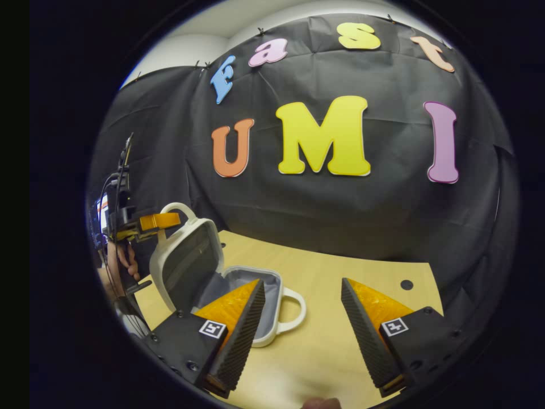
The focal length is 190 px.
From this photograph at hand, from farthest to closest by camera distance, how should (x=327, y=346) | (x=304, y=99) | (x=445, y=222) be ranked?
(x=304, y=99), (x=445, y=222), (x=327, y=346)

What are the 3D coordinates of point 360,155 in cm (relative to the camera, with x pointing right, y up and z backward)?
(30.1, 20.4, -58.3)

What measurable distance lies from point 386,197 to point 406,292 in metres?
0.385

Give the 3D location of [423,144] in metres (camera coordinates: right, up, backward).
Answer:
(0.495, 0.255, -0.447)

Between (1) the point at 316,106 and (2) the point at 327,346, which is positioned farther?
(1) the point at 316,106

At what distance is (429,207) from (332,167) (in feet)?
1.319

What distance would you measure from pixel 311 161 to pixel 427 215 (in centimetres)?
49.8

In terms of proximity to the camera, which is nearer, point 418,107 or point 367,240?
point 418,107

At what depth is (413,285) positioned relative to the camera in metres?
0.440

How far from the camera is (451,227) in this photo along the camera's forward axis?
1.486 feet

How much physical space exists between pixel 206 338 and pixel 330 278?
0.614m

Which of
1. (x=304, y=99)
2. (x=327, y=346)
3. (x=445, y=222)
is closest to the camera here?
(x=327, y=346)

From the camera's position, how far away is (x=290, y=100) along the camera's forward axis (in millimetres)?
666

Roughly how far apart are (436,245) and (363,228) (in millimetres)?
328

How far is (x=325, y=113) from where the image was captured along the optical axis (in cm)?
60.8

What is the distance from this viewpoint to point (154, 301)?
0.461 metres

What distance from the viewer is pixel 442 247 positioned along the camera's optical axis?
1.585ft

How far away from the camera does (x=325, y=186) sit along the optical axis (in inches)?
26.85

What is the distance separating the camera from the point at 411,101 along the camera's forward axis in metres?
0.421

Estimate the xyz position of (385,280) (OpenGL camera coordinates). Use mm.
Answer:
(386, -297, -508)

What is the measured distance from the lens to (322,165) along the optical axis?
66.6 centimetres

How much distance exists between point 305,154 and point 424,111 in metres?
0.502

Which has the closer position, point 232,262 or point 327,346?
point 327,346
